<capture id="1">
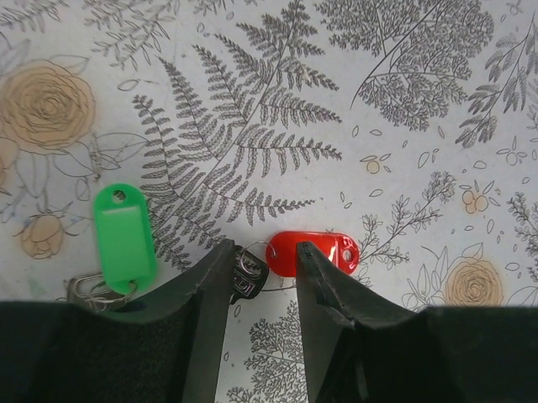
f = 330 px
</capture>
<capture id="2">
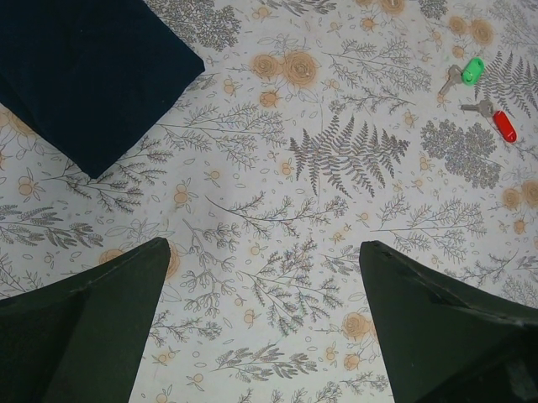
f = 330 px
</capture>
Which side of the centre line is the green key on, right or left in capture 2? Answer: right
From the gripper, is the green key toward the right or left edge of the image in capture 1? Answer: left
